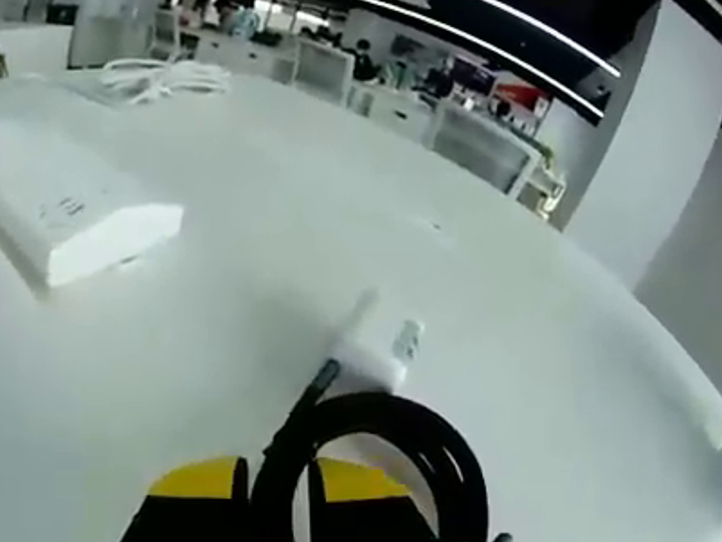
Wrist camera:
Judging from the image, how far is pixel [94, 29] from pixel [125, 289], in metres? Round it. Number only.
4.54

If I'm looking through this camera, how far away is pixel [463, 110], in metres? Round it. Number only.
1.38

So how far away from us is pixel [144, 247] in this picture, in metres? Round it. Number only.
0.20

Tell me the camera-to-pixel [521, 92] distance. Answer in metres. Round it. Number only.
4.52

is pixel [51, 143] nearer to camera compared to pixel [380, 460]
No.

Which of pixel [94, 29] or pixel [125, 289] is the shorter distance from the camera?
pixel [125, 289]

